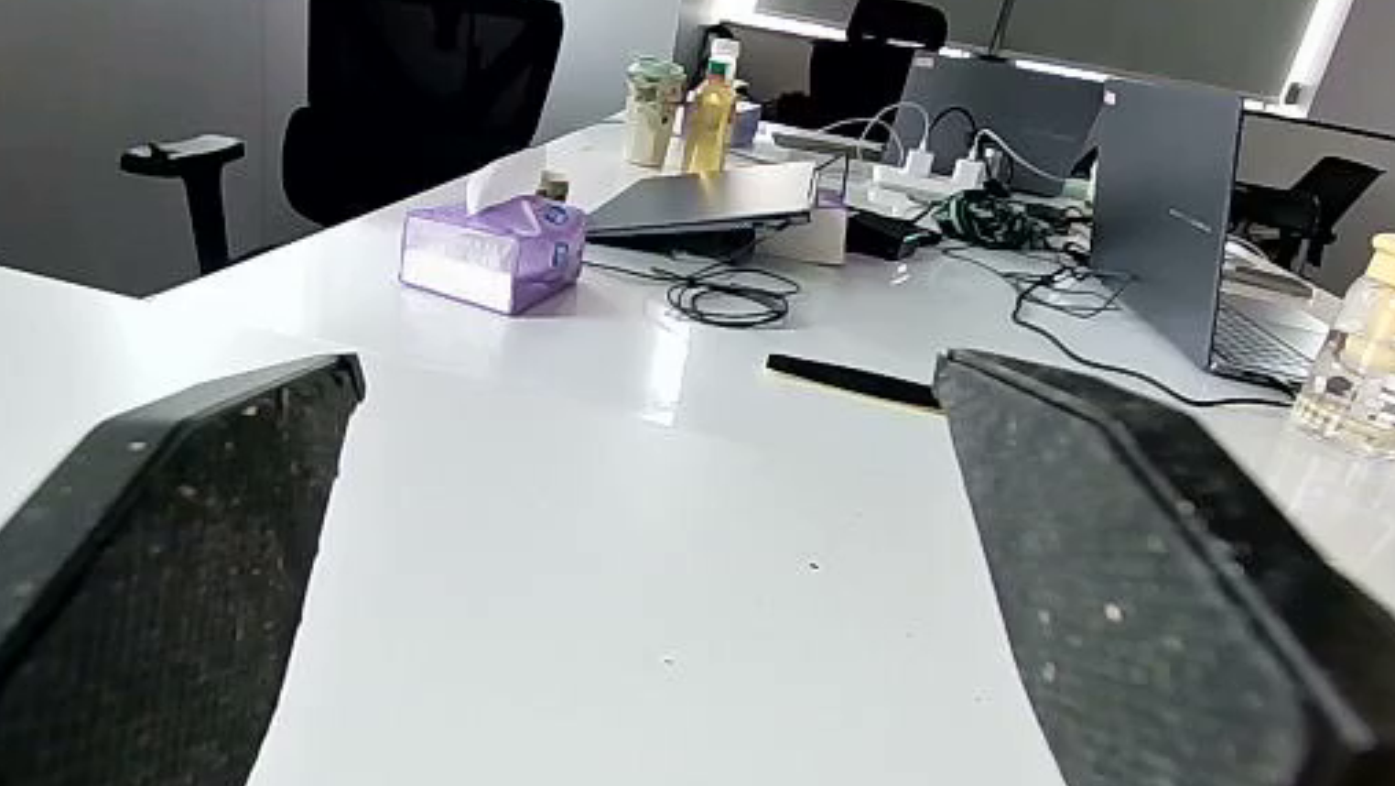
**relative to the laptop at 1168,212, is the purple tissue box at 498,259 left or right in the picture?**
left

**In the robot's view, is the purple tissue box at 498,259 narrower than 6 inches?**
Yes

